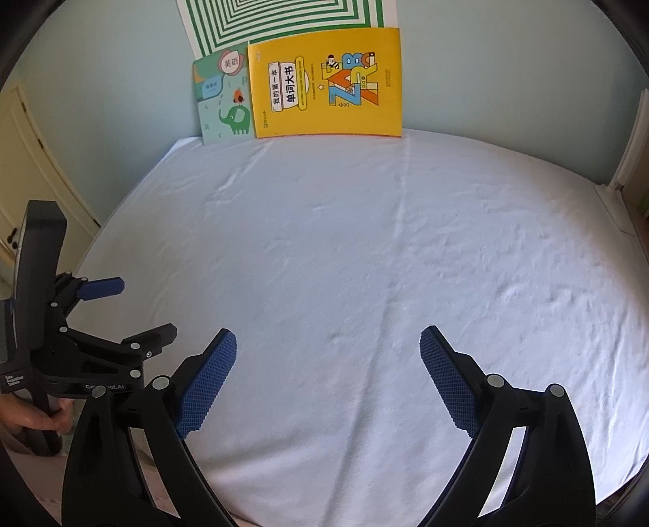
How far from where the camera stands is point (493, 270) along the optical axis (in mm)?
250

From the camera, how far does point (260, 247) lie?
316 millimetres

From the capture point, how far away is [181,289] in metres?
0.295

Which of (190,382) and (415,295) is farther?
(415,295)

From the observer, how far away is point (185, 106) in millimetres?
526

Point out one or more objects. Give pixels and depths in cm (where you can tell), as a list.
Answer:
- yellow book (326, 82): 40.1 cm
- green-striped sheet (283, 20)
- cream cabinet door (44, 170)
- green elephant book (225, 101): 47.0 cm

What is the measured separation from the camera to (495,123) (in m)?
0.379

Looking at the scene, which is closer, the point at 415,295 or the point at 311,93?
the point at 415,295

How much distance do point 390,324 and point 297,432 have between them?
5.41 inches

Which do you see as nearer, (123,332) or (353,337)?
(353,337)

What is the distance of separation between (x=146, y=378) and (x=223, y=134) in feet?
1.840

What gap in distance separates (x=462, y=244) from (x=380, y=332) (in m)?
0.154

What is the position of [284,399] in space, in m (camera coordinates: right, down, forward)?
(-0.040, 0.126, 0.206)

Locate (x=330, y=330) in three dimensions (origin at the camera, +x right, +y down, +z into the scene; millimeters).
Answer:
(3, 66, 241)

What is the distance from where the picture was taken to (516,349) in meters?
0.193

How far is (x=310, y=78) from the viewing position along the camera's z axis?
0.403 m

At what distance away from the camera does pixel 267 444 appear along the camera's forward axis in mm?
181

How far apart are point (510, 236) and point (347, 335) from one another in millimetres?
257
